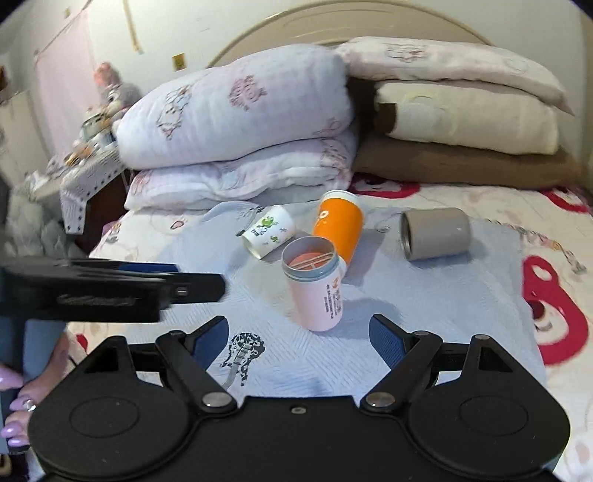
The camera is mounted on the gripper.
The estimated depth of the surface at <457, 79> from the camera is 0.459 meters.
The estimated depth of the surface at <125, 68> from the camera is 1.064 meters.
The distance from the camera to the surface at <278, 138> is 0.560 meters.
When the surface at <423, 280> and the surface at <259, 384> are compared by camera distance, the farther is the surface at <423, 280>.
